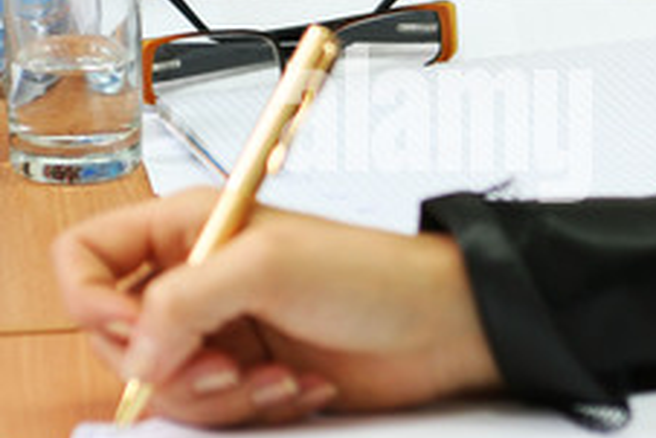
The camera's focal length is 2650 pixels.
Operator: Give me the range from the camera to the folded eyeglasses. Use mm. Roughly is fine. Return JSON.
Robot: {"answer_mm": 1151}
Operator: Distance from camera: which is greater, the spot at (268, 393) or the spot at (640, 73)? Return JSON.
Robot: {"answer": "spot at (640, 73)"}
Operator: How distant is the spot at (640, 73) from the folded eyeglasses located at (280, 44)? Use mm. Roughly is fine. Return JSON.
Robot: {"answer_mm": 156}
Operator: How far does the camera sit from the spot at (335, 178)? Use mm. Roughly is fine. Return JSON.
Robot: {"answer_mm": 1030}
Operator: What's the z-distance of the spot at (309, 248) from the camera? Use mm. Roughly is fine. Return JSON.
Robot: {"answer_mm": 833}
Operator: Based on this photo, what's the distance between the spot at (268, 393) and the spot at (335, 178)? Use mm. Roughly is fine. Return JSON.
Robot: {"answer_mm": 209}
